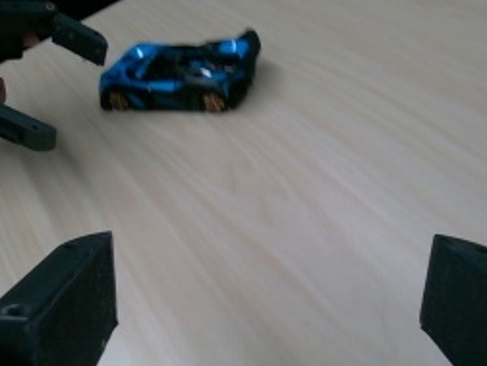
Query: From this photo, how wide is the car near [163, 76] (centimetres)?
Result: 6 cm
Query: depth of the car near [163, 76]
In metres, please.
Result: 0.34 m
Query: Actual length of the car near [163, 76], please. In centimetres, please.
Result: 13 cm
